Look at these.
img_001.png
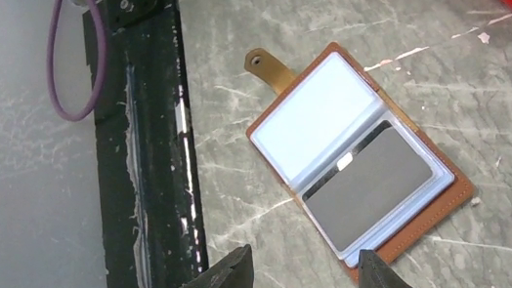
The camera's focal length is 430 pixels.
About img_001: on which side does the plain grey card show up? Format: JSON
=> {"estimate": "right"}
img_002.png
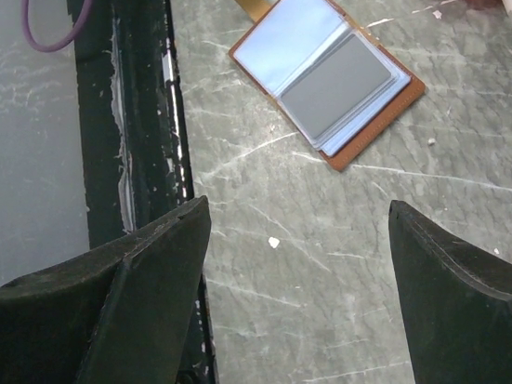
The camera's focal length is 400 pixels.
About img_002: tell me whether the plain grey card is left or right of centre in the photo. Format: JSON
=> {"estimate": "right"}
